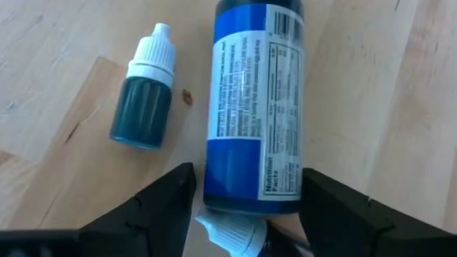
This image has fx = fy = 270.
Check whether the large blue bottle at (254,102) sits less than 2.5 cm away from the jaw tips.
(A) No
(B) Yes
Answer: A
